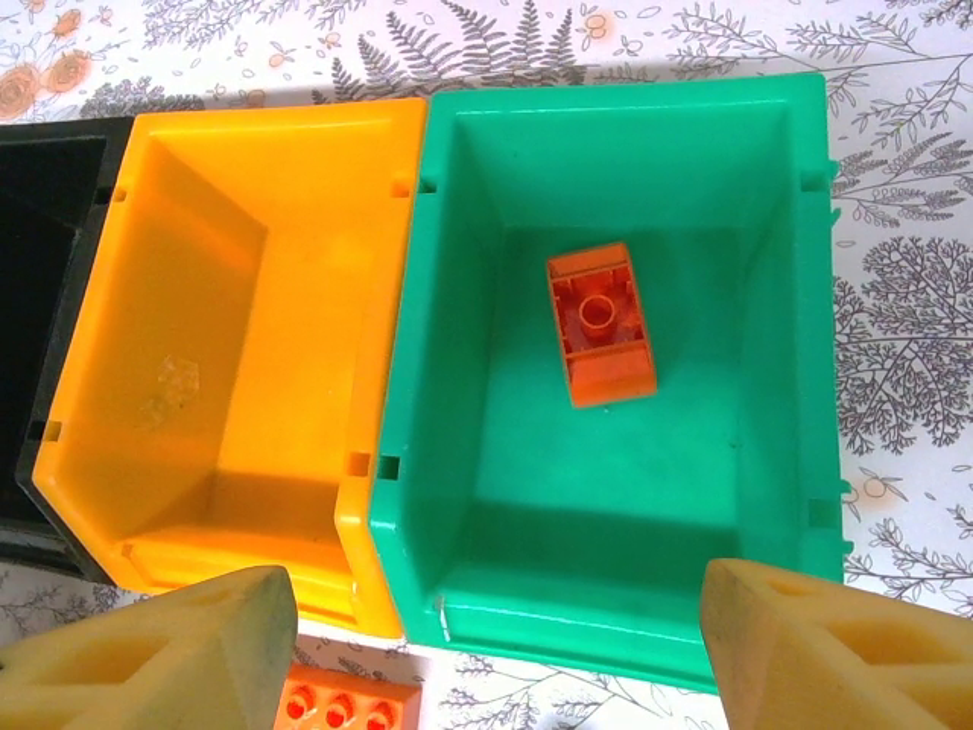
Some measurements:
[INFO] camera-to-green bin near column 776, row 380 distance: 172 millimetres.
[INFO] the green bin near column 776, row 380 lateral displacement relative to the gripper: Right: 83 millimetres.
